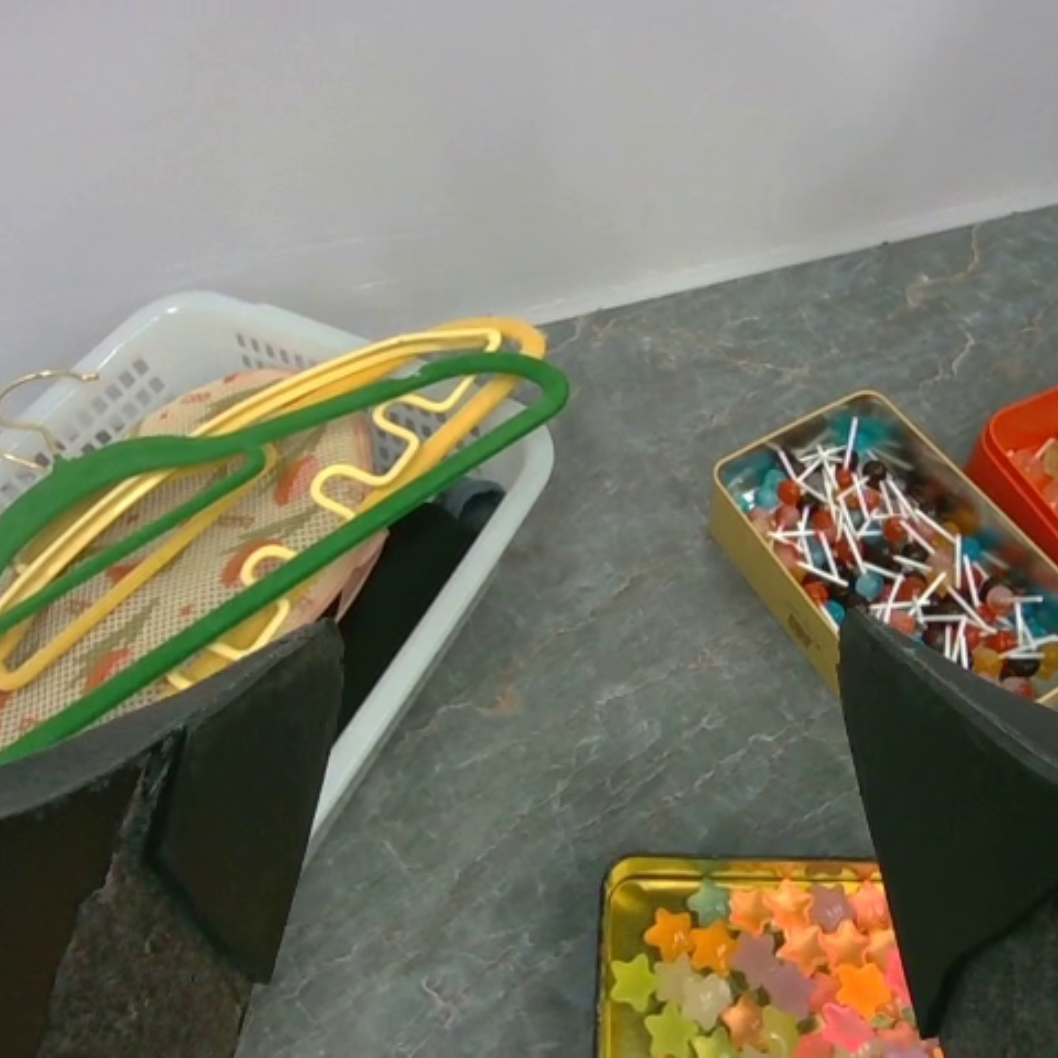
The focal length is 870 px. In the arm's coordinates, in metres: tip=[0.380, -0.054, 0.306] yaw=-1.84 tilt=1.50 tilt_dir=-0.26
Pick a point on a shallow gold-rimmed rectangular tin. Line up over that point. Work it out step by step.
Shallow gold-rimmed rectangular tin: pixel (812, 629)
Going straight down, the gripper lands at: (639, 950)
Error right in the picture ≈ 0.091 m
Error up in the picture ≈ 0.142 m
Picture right, in the arm's axes = (cos(yaw), sin(yaw)) = (cos(-1.84), sin(-1.84)) = (-0.266, -0.964)
Picture up, in the arm's axes = (-sin(yaw), cos(yaw)) = (0.964, -0.266)
Move = error right · picture right + error up · picture up = 0.091 · (-0.266, -0.964) + 0.142 · (0.964, -0.266) = (0.113, -0.125) m
Target = tip + move = (0.380, -0.054) + (0.113, -0.125) = (0.493, -0.179) m
Length of the move = √(0.113² + (-0.125)²) = 0.169 m
Lined up to begin with (within 0.02 m)? 0.169 ≥ 0.02, so no
